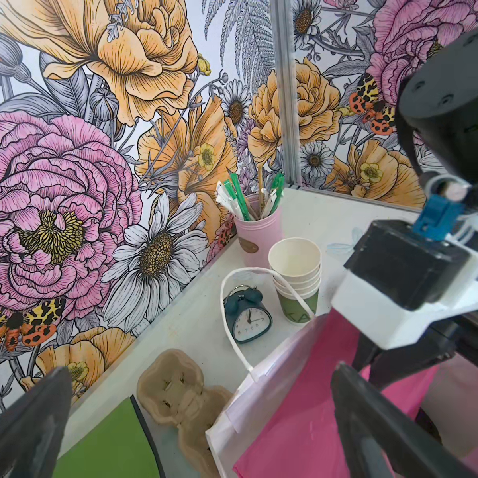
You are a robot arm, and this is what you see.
### Exercise: find the lateral displacement from the fingertips to the green sheet at pixel column 114, row 452. Report lengths in cm.
left 12.8

### How far forward is the green sheet at pixel column 114, row 452, measured from the fingertips along where the gripper points? Report lengths in cm. Digits only.
16.1

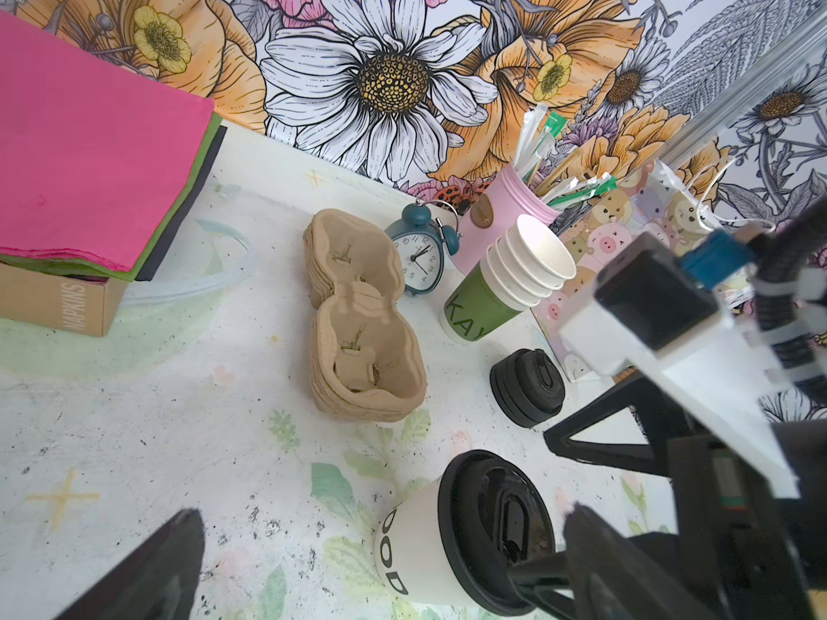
### Exercise: find the lateral displacement from the fingertips to the alarm clock at pixel column 419, row 236. Report lengths in cm.
right 4.6

### How far forward is the alarm clock at pixel column 419, row 236, measured from the fingertips along where the gripper points? Report lengths in cm. Digits only.
39.0

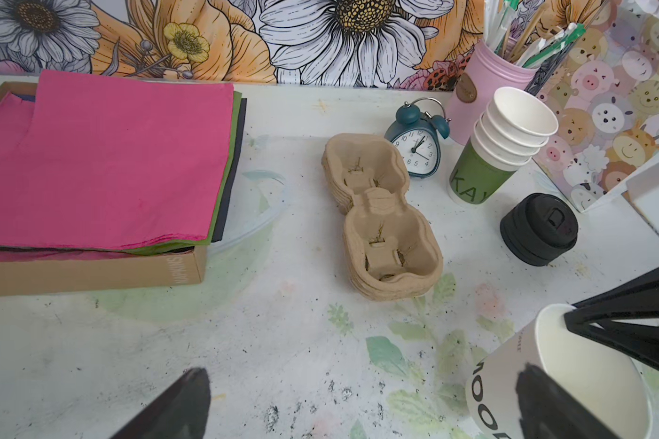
### Exercise: find the lateral displacement from the fingertips to the alarm clock at pixel column 412, row 131. Report lengths in cm.
right 7.4

### How far forward is the white paper cup at pixel column 597, row 374, measured from the fingertips along where the gripper points? Report lengths in cm. Digits only.
10.4

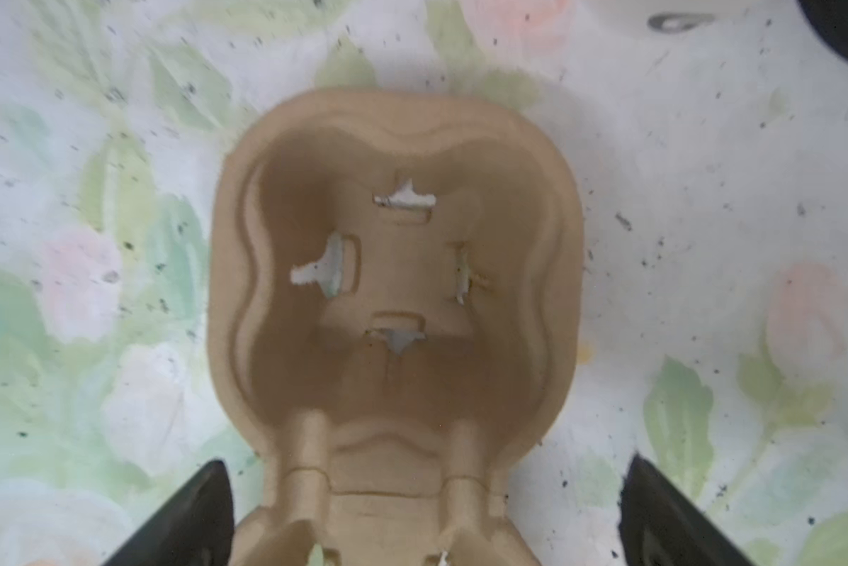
### Exercise: find the lateral displacement from the fingertips to the brown pulp cup carrier at pixel column 394, row 282. Report lengths in cm.
left 1.0

### How far forward is the brown pulp cup carrier at pixel column 394, row 282, measured from the fingertips along where the gripper points? Report lengths in cm. Digits only.
8.6

